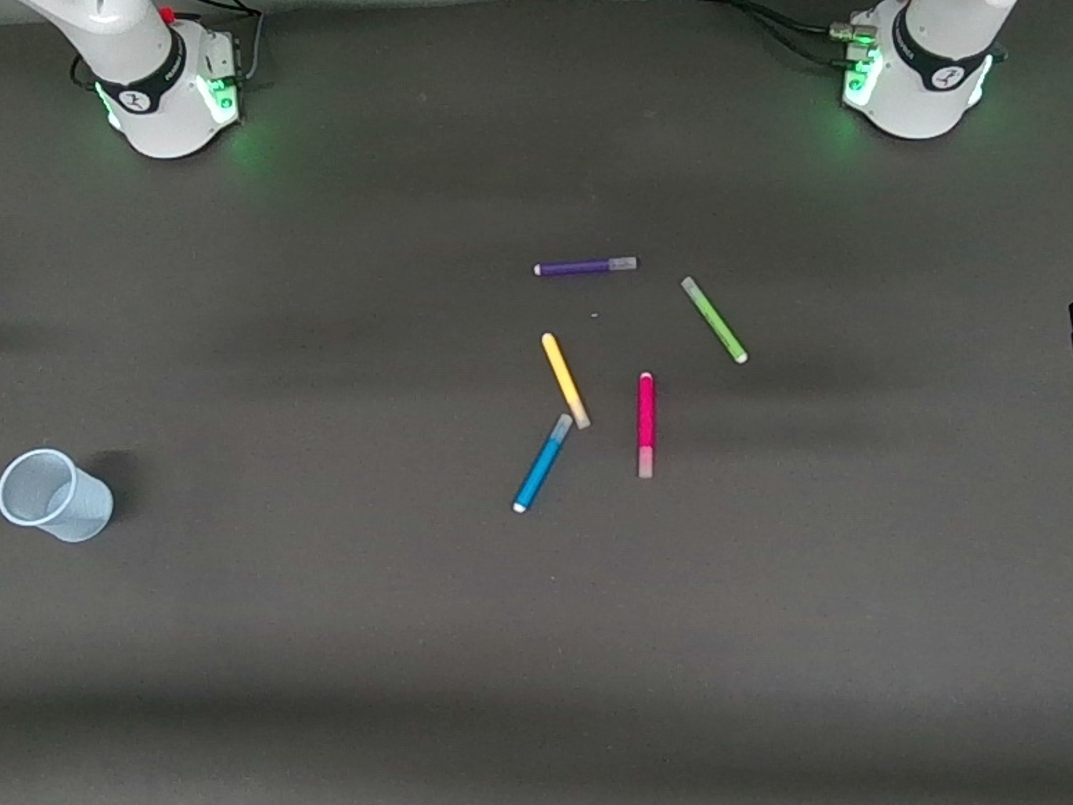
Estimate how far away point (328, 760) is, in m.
0.984
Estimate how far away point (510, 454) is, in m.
1.098
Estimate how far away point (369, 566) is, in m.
1.057
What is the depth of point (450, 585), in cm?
104.3
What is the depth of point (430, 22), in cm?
132.3
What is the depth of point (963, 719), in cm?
96.7
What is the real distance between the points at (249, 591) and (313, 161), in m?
0.596
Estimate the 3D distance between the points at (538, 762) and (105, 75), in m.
0.975
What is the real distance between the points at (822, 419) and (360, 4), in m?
0.904
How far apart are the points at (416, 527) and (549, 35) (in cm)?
73.8
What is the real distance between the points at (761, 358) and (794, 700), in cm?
40.5
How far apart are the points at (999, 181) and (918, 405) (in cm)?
35.1
